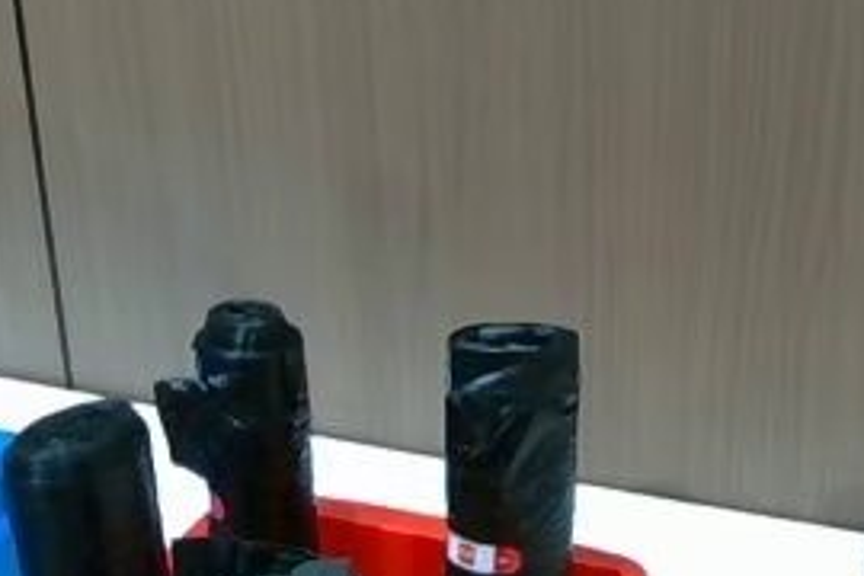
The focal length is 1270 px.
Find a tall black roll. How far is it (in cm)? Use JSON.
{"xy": [510, 408], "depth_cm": 41.4}
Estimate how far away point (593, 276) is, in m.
0.619
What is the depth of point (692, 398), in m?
0.622
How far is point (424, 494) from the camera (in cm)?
64.7
